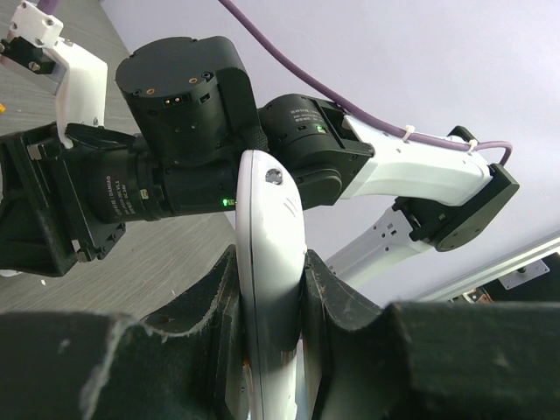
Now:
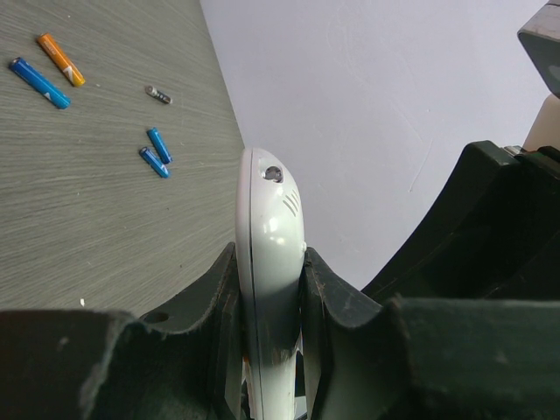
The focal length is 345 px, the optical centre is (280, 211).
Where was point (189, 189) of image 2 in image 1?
hidden
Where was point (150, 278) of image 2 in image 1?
[103, 261]
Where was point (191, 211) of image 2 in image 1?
hidden
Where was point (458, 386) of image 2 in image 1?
on the gripper
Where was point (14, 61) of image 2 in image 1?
out of view
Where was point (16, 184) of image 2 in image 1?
out of view
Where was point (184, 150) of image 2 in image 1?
hidden
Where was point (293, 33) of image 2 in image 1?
[203, 31]
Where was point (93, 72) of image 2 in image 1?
[11, 100]
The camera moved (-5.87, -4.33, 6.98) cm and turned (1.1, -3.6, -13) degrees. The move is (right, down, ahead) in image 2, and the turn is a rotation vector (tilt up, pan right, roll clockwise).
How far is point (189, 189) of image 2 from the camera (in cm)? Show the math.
Match in image 1: hidden, so can't triangulate
Estimated depth ~ 44.3 cm
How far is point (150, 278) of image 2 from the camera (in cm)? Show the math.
Match in image 1: (103, 261)
Lens distortion: small
With the camera's turn undone = (103, 261) rotated by (-1.1, 3.6, 13) degrees = (122, 229)
Shift in y = 229 - 278 = -49 px
Pixels from centre = 229 - 211 = 18 px
Depth = (focal length * move down - pixels from centre * move ahead) / shift = (345 * (-4.33) - 18 * 6.98) / (-49) = (-1493.85 - 125.64) / (-49) = -1619.49 / (-49) = 33.1 cm
